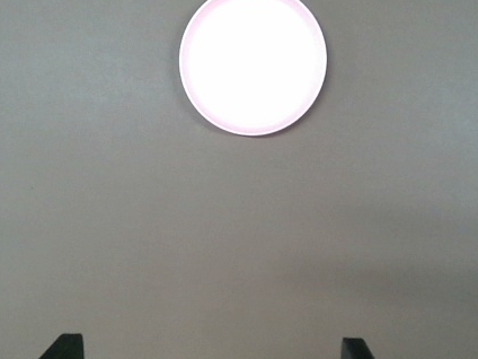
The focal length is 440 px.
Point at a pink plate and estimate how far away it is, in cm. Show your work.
Position in the image: (253, 52)
Edges: (179, 59), (326, 59)
Apparent size = 326 - 179 = 147 px
Physical size ~ 20.0 cm
Distance from the camera = focal length * physical size / apparent size = 440 * 20.0 / 147 = 59.9 cm
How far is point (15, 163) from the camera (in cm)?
64.2
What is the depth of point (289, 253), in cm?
63.9
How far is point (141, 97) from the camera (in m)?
0.62
